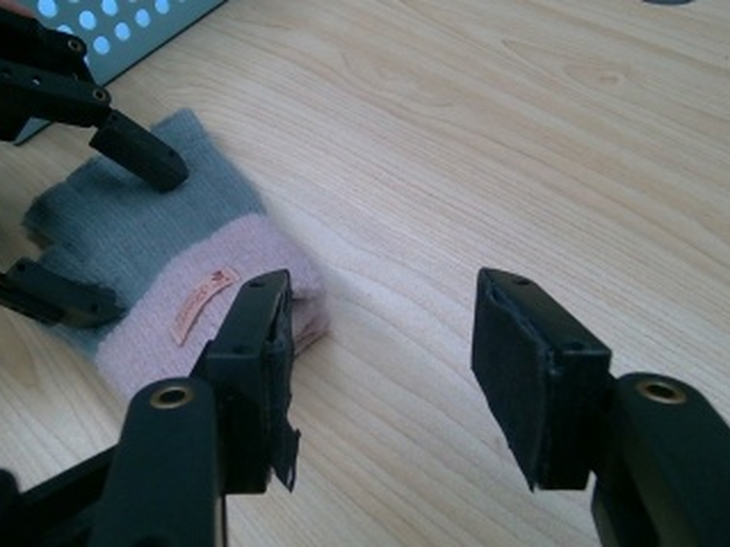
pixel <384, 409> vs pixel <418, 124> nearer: Pixel <384, 409>
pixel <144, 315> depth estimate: 175 millimetres
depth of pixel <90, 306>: 183 millimetres
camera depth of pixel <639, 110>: 258 millimetres
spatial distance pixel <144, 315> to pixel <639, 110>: 254 millimetres
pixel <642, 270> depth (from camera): 213 millimetres
